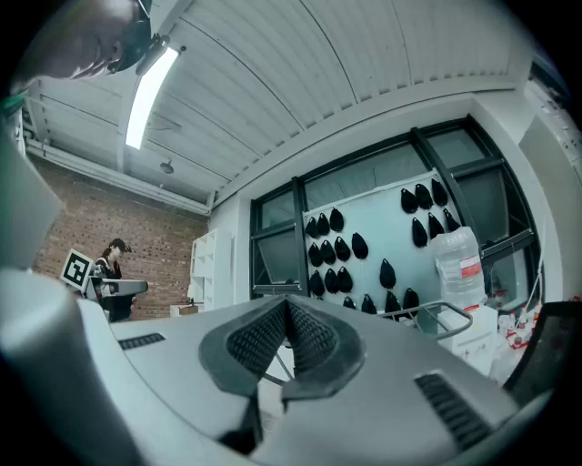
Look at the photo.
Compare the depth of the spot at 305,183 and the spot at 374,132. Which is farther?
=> spot at 305,183
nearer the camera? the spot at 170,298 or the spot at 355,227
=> spot at 355,227
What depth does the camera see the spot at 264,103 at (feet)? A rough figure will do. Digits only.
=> 4
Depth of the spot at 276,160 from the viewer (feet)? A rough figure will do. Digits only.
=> 6
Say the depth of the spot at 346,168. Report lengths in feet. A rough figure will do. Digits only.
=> 6
